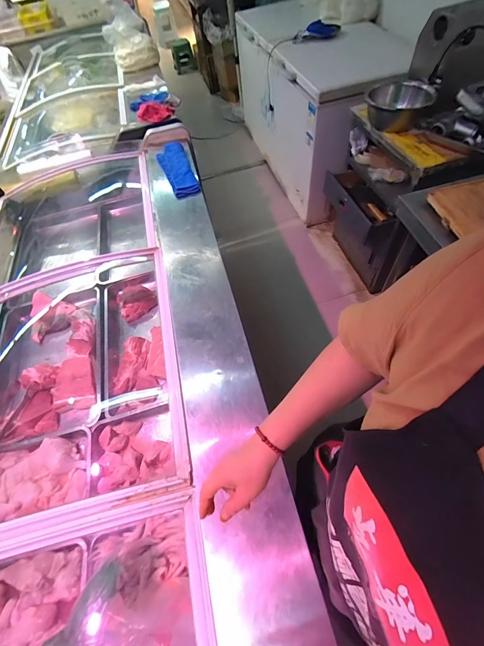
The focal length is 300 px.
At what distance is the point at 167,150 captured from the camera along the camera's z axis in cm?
128.9

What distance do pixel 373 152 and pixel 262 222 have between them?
86.7cm

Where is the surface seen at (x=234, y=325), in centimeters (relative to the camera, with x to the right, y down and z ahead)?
(-2.1, 0.8, 79.8)

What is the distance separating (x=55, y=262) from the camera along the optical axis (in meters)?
1.431

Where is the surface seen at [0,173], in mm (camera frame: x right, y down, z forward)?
(-1086, -671, 1348)

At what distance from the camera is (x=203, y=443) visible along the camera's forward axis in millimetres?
652

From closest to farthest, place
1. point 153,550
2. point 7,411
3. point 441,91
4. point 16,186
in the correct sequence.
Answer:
point 153,550 < point 7,411 < point 441,91 < point 16,186

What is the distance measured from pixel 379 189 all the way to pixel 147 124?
3.698ft

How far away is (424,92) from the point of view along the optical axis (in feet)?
4.024

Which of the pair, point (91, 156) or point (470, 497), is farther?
point (91, 156)

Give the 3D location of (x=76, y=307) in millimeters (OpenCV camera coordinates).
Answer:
(-682, -64, 1232)

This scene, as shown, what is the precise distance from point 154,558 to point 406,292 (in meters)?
0.844

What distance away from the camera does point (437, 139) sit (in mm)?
1138

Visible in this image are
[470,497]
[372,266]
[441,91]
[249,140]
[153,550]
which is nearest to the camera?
[470,497]

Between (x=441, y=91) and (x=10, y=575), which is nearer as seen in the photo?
(x=10, y=575)

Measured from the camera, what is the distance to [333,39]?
5.629 feet

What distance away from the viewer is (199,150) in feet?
8.130

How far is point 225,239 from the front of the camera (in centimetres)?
215.8

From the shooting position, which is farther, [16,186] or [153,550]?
[16,186]

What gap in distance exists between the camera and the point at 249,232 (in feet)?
7.088

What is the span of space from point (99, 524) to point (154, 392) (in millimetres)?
448

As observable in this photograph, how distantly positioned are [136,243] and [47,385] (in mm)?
708

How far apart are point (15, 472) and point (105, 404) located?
302mm
